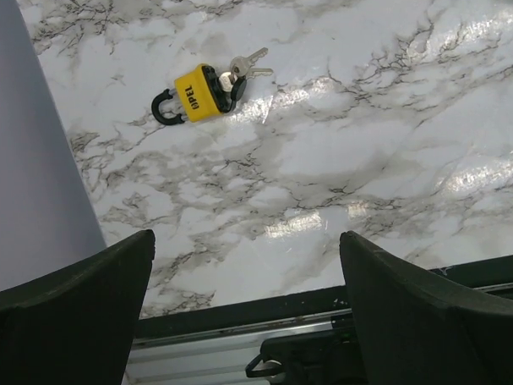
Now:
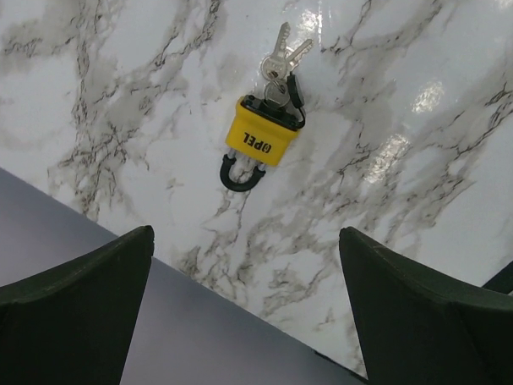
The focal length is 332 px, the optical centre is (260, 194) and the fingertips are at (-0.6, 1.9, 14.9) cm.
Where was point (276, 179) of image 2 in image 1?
[187, 133]
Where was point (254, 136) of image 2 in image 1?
[193, 92]
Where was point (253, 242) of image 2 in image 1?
[138, 162]
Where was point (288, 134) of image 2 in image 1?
[214, 109]
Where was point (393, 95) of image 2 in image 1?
[289, 142]
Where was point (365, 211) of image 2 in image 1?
[222, 198]
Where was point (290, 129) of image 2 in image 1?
[218, 107]
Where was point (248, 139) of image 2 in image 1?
[189, 90]
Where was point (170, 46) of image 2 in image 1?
out of view
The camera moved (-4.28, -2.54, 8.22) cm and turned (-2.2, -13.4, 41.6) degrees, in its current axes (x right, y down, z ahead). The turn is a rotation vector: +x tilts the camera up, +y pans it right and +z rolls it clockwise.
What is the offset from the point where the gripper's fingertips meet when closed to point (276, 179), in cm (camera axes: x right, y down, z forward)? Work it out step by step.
Same point in image 1: (187, 133)
Lens distortion: small
Without the rotation = (187, 133) rotated by (2.2, 13.4, -41.6) degrees = (234, 159)
Shift in x = 234 - 276 = -42 px
Pixels from centre = 234 - 260 = -26 px
Depth = (focal length * move right - pixels from centre * move ahead) / shift = (332 * (-4.28) - (-26) * 8.22) / (-42) = (-1420.96 - (-213.72)) / (-42) = -1207.24 / (-42) = 28.7 cm
Right of the camera = (x - centre x) * depth / focal length = (276 - 260) * 28.7 / 332 = 1.4 cm
Down from the camera = (y - centre y) * depth / focal length = (179 - 194) * 28.7 / 332 = -1.3 cm
Offset = (right, down, depth) - fingertips = (1.4, -1.3, 28.7) - (-0.6, 1.9, 14.9) = (2.0, -3.2, 13.8) cm
Would closing now pinch that exact spot? no
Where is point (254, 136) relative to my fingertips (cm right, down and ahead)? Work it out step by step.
Same point in image 1: (193, 92)
Lens distortion: small
Without the rotation = (193, 92) rotated by (2.2, 13.4, -41.6) degrees = (212, 125)
Shift in x = 212 - 254 = -42 px
Pixels from centre = 212 - 260 = -48 px
Depth = (focal length * move right - pixels from centre * move ahead) / shift = (332 * (-4.28) - (-48) * 8.22) / (-42) = (-1420.96 - (-394.56)) / (-42) = -1026.4 / (-42) = 24.4 cm
Right of the camera = (x - centre x) * depth / focal length = (254 - 260) * 24.4 / 332 = -0.4 cm
Down from the camera = (y - centre y) * depth / focal length = (136 - 194) * 24.4 / 332 = -4.3 cm
Offset = (right, down, depth) - fingertips = (-0.4, -4.3, 24.4) - (-0.6, 1.9, 14.9) = (0.2, -6.2, 9.5) cm
Would closing now pinch that exact spot? no
